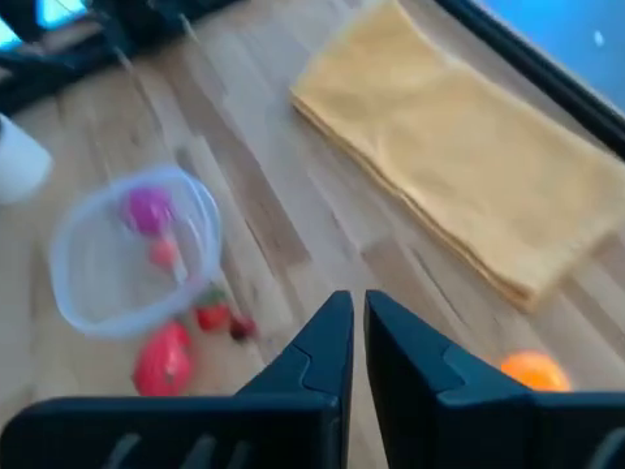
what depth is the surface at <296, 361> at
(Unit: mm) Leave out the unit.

69

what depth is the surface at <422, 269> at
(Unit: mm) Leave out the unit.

418

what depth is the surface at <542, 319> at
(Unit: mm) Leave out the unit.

375

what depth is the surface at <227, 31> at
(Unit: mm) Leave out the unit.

663

